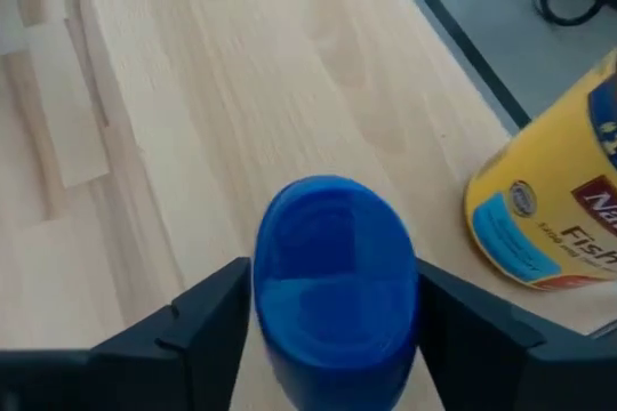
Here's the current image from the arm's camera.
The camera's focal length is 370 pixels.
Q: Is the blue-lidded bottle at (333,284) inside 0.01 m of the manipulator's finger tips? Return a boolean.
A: false
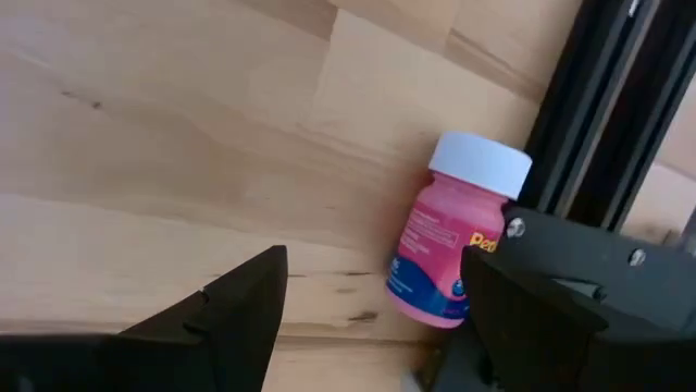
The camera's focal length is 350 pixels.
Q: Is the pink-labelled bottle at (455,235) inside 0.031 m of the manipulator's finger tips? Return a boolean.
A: false
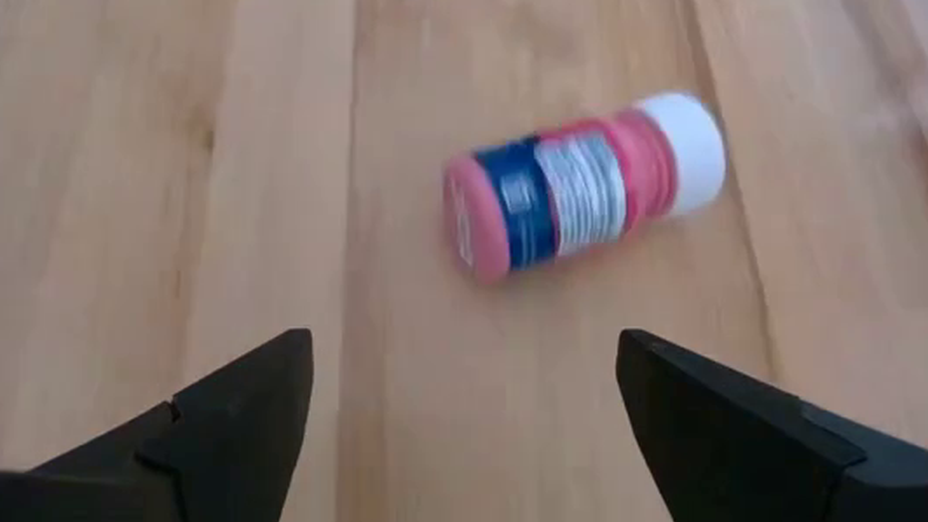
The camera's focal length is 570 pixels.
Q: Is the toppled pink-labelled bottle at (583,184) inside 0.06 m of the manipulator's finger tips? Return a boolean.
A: false
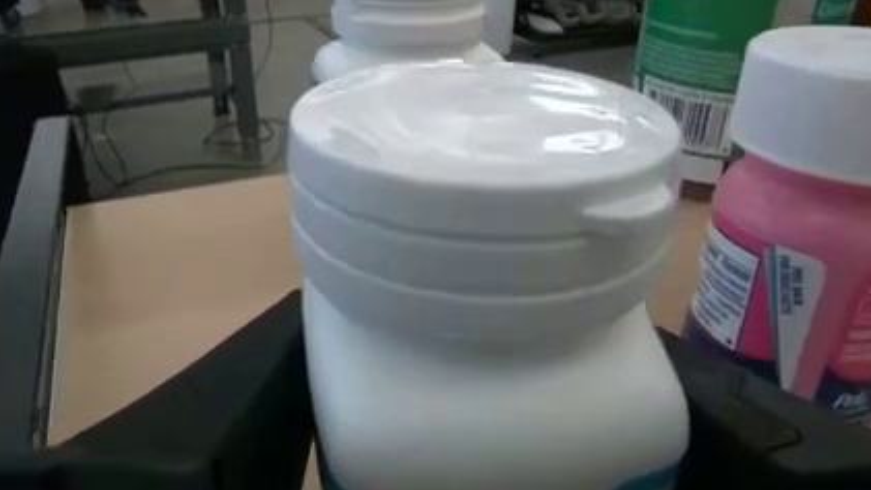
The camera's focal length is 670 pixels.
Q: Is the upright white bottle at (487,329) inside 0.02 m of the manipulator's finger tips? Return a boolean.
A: false
